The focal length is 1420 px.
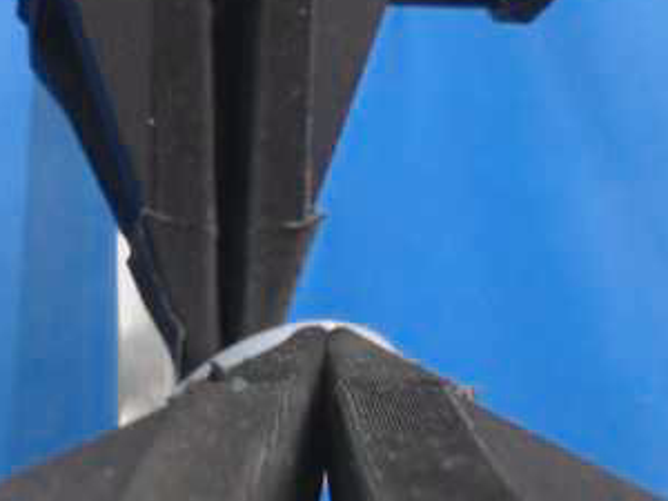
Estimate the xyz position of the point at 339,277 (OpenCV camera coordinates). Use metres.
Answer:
(0.001, 0.006, 0.340)

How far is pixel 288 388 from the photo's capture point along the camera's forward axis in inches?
4.89

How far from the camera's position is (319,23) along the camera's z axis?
0.22 meters

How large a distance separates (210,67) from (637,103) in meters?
0.21

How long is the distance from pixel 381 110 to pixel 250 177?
0.17 meters

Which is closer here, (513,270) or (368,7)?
(368,7)

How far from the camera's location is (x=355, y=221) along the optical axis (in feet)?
1.16

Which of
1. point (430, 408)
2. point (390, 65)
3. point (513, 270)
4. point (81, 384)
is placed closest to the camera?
point (430, 408)

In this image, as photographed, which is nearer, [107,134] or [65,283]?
[107,134]

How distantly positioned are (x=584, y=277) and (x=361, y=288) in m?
0.06

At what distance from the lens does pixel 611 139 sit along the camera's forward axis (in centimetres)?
38.6

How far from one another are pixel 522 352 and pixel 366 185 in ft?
0.21

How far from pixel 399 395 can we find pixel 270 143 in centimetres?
10.2

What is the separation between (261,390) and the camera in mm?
122

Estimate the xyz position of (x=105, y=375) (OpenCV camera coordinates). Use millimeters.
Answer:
(-50, 27, 311)

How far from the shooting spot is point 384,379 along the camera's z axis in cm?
13.0

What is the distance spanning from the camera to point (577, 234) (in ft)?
1.18

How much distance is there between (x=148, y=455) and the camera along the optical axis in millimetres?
100

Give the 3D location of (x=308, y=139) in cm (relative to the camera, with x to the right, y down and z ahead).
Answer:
(-0.4, -1.7, 22.2)

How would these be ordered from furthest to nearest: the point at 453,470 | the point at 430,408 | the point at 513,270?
the point at 513,270, the point at 430,408, the point at 453,470

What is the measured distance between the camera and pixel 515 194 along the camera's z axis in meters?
0.37

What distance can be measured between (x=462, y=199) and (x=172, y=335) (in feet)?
0.50
